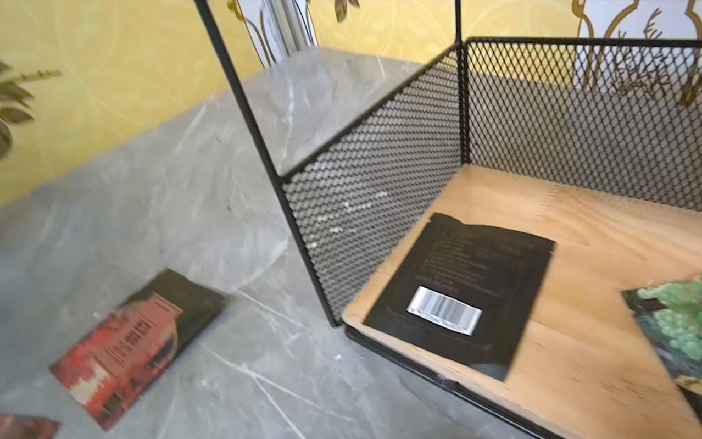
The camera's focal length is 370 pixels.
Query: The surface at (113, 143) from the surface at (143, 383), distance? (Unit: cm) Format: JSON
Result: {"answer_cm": 44.1}
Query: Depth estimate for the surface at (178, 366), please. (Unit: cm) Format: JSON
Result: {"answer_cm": 22.3}
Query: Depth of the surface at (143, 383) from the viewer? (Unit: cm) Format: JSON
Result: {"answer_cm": 21.9}
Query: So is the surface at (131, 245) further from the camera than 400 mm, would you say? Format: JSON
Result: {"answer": false}
